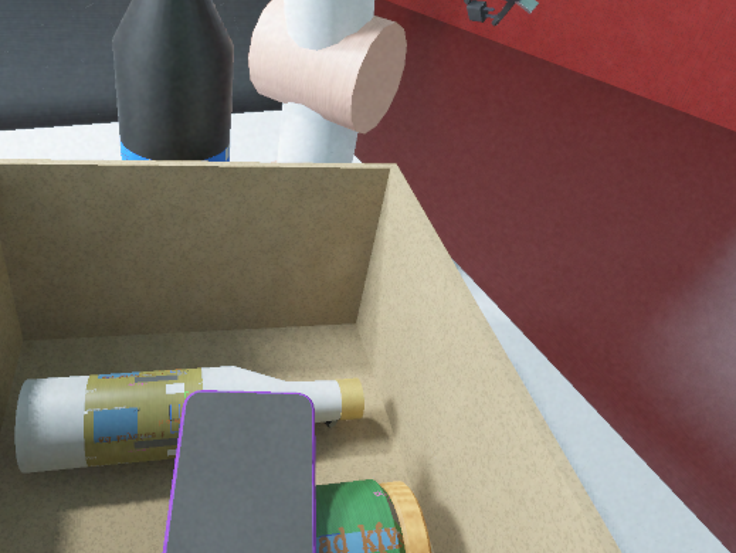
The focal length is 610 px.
depth to the bottle at (141, 413) = 394 millimeters
d(the point at (329, 406), the bottle at (141, 413)) = 131 millimeters
the point at (505, 132) vs the point at (339, 136) closest = the point at (339, 136)
the point at (670, 479) camera range = 1418 millimeters
estimated depth of the point at (47, 275) = 453 millimeters
the point at (324, 479) distance from viewpoint = 445 millimeters
the point at (50, 217) depth from viewpoint = 422 millimeters
measured depth of the point at (329, 406) = 447 millimeters
